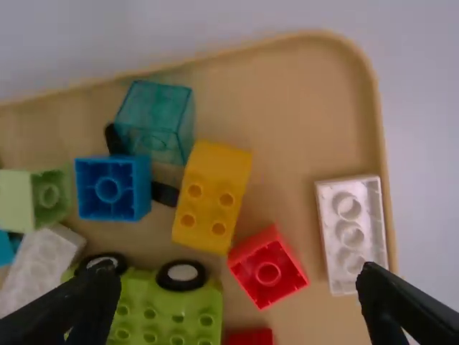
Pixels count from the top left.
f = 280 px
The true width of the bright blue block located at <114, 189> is 4 centimeters.
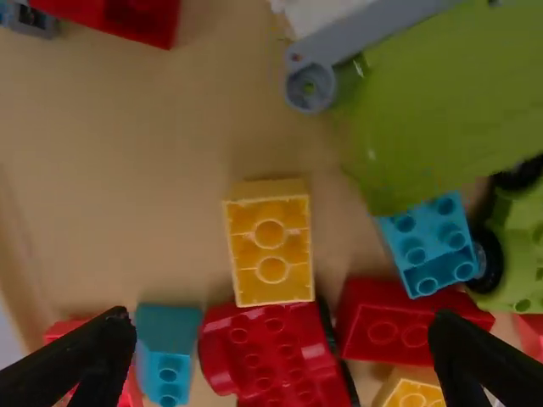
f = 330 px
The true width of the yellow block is 3 centimeters.
